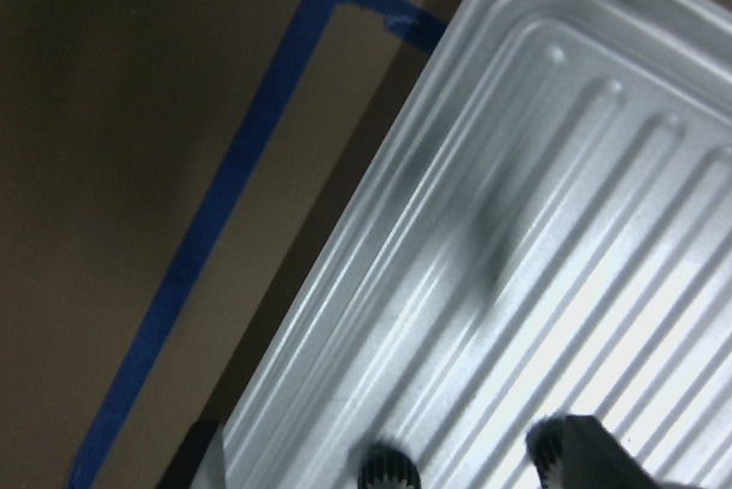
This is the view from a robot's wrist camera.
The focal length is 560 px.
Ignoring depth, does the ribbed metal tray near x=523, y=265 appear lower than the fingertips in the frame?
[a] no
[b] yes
a
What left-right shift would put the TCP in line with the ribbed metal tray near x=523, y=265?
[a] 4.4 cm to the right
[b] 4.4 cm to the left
a
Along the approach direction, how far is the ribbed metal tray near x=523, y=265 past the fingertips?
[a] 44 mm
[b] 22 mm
b
